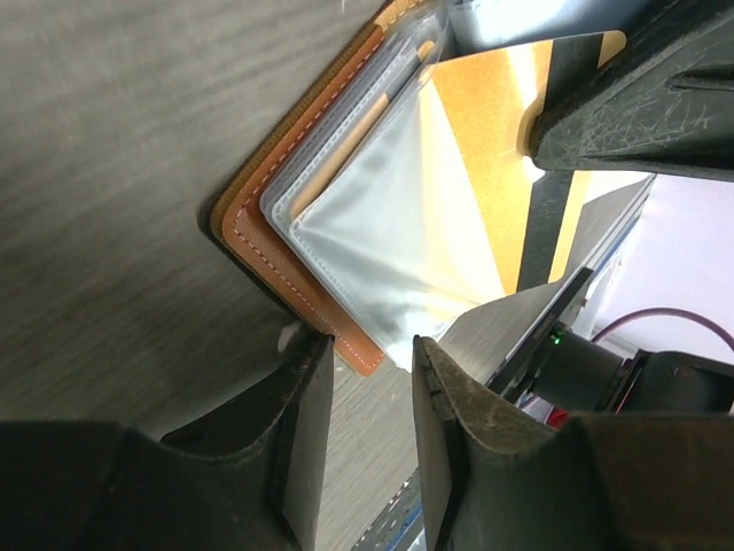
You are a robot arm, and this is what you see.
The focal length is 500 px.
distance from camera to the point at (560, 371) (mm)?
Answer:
391 millimetres
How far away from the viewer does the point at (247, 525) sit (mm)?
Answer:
61 millimetres
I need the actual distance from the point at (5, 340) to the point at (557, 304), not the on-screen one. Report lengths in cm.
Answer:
41.2 centimetres
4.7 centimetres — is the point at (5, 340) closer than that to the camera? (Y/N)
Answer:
N
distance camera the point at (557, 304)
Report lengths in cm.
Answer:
42.5 centimetres
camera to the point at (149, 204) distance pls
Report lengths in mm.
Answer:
86 millimetres
